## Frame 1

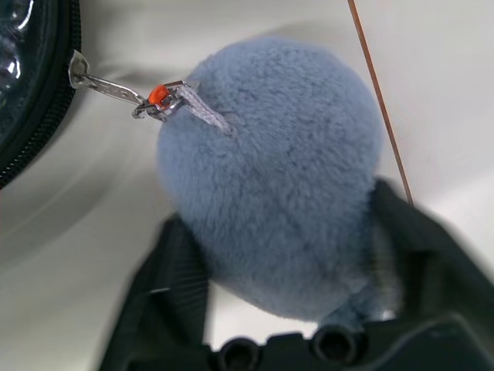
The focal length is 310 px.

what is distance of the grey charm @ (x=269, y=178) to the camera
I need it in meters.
0.079 m.
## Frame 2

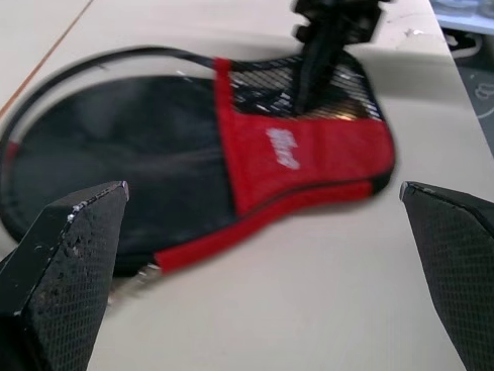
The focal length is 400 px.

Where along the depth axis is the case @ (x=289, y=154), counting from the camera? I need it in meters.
0.271 m.
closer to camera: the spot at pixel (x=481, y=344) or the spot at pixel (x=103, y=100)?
The spot at pixel (x=481, y=344).
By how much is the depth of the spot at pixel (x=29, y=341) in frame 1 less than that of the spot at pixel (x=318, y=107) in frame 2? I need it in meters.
0.195 m.
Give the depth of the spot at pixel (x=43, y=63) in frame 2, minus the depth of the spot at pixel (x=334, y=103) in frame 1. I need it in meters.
0.259 m.
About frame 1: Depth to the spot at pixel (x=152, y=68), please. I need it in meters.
0.103 m.
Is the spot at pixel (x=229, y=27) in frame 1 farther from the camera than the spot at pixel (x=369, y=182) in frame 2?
No.
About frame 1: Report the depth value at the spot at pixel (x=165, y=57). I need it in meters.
0.103 m.
